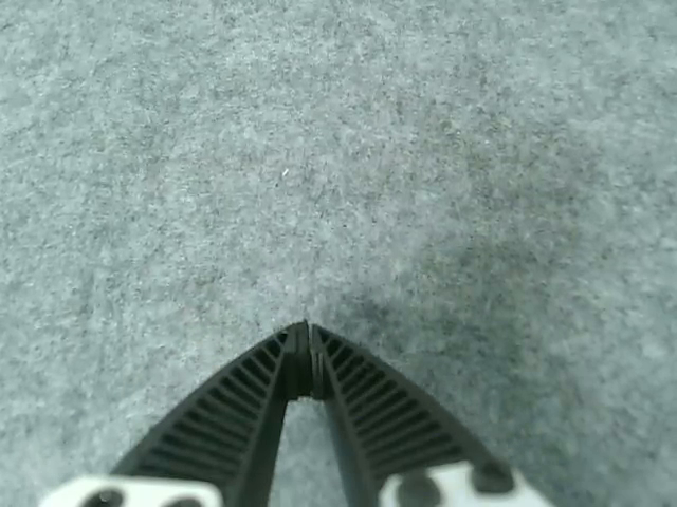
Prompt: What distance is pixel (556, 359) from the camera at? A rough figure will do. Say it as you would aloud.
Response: fifteen centimetres

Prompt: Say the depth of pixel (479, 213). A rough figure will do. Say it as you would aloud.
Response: seventeen centimetres

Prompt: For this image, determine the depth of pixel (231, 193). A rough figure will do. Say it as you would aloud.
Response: eighteen centimetres

